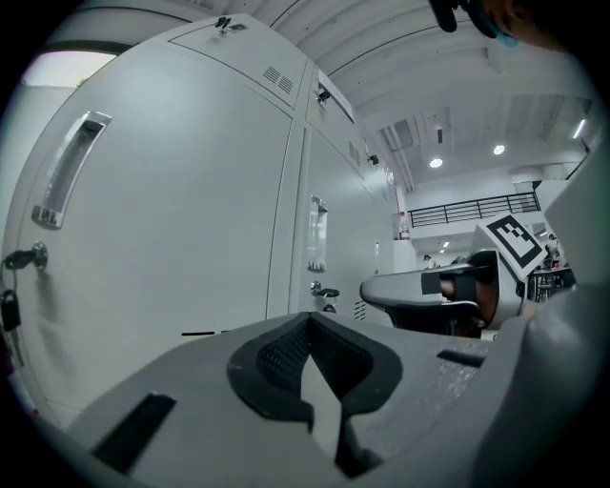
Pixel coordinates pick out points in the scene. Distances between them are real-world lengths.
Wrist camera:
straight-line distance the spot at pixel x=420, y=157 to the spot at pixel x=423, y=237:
309.0 cm
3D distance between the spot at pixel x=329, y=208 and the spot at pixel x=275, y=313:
18.8 cm
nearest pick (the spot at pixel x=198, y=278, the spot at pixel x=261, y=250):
the spot at pixel x=198, y=278
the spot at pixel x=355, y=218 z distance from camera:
32.6 cm
